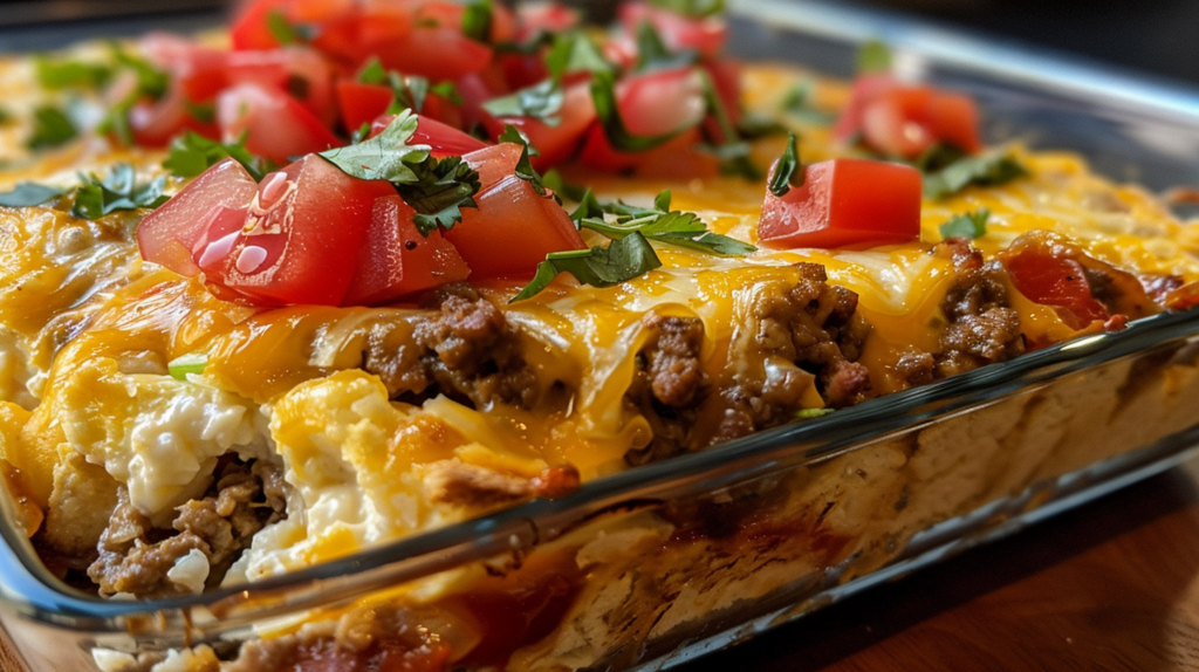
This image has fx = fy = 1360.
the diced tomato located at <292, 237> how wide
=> 1.6 cm
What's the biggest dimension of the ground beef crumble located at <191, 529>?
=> 2.3 cm
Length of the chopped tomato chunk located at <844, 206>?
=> 2.1 cm
